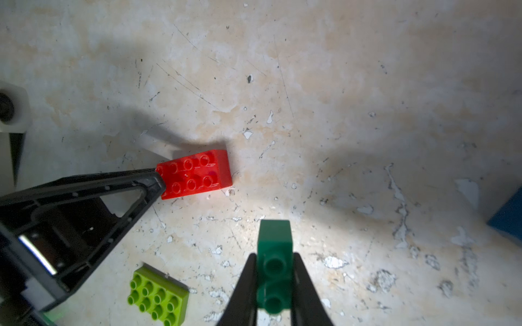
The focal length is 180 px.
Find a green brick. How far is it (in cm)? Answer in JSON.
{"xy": [158, 297], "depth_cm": 17.9}
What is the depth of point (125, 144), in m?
0.204
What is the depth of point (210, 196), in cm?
17.2
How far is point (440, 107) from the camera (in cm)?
12.3
